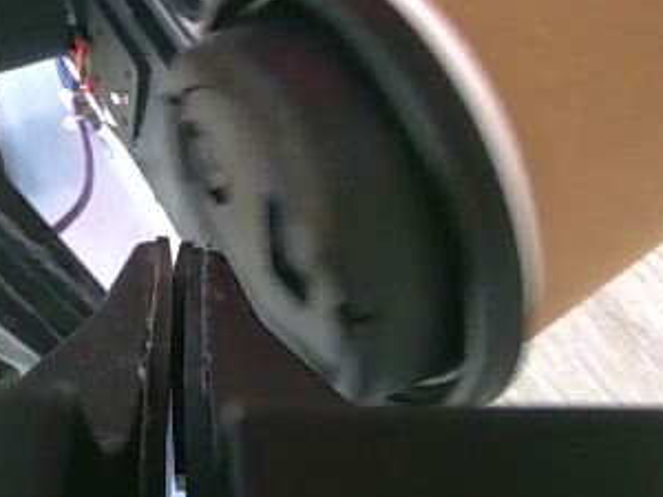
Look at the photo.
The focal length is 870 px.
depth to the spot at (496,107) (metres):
0.13
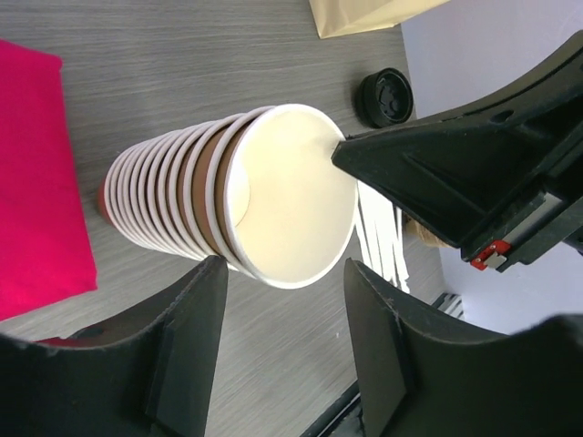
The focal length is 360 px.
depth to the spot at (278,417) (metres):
0.48
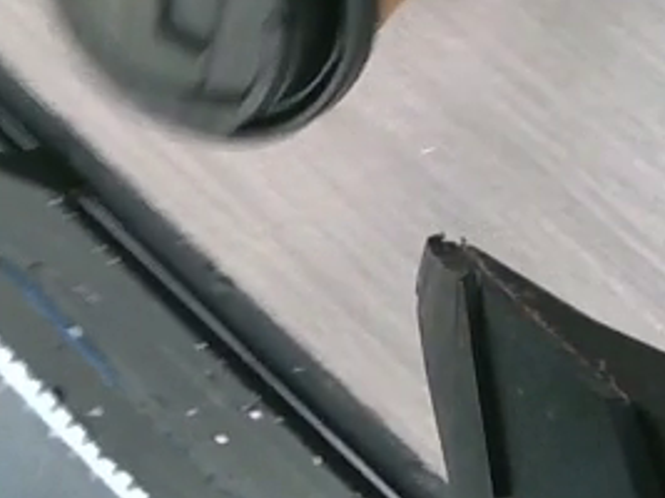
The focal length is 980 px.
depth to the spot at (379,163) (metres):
0.34
